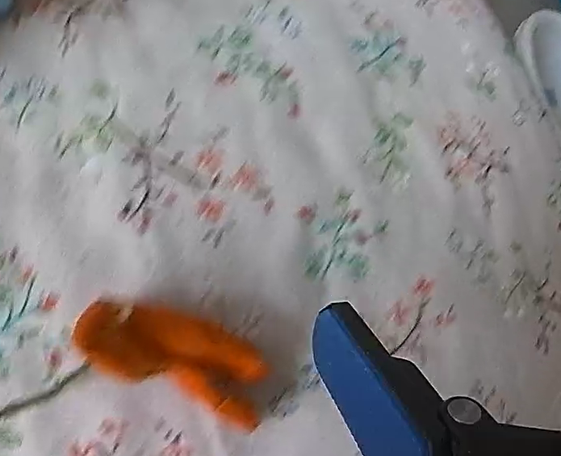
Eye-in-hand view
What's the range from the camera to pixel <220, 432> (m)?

About 0.16 m

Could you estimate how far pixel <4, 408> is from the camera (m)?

About 0.14 m

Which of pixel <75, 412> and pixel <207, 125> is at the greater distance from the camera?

Pixel <207, 125>

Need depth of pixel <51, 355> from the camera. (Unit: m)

About 0.15 m

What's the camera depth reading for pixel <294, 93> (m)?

About 0.21 m

